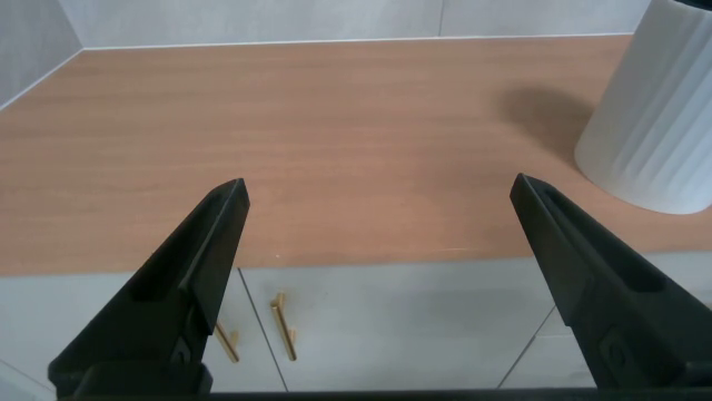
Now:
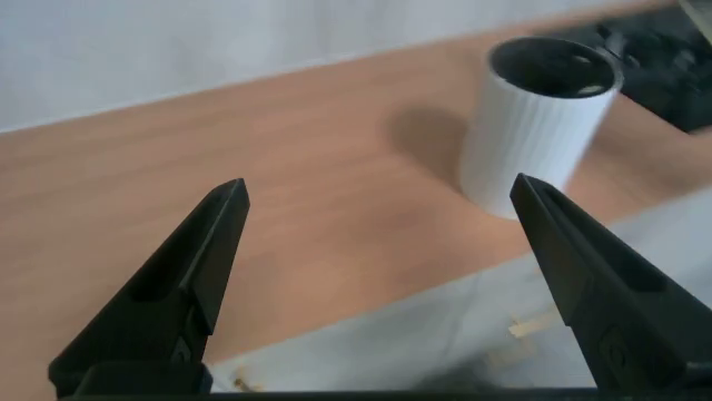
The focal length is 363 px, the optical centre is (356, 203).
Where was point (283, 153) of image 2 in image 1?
[381, 100]
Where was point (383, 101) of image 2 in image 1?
[497, 78]
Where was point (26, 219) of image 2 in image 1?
[132, 106]
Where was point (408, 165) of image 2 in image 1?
[517, 133]
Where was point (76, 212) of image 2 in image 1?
[175, 109]
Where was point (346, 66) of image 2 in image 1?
[462, 45]
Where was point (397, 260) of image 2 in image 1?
[489, 214]
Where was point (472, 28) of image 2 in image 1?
[609, 35]
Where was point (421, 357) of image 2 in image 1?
[473, 377]
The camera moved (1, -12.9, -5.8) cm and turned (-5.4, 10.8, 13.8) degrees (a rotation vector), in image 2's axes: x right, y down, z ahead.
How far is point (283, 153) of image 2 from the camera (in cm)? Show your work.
In image 1: (381, 100)
Lens distortion: small
Without the rotation = (381, 100) rotated by (5.4, -10.8, -13.8) degrees = (282, 66)
Disparity in y = 66 - 153 = -87 px
Pixels from centre = 66 - 203 = -137 px
Depth = (focal length * move down - pixels from centre * move ahead) / disparity = (363 * (-12.9) - (-137) * (-5.8)) / (-87) = (-4682.7 - 794.6) / (-87) = -5477.3 / (-87) = 63.0 cm
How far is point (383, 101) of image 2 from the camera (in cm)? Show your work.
In image 1: (497, 78)
Lens distortion: small
Without the rotation = (497, 78) rotated by (5.4, -10.8, -13.8) degrees = (390, 23)
Disparity in y = 23 - 101 = -78 px
Pixels from centre = 23 - 203 = -180 px
Depth = (focal length * move down - pixels from centre * move ahead) / disparity = (363 * (-12.9) - (-180) * (-5.8)) / (-78) = (-4682.7 - 1044) / (-78) = -5726.7 / (-78) = 73.4 cm
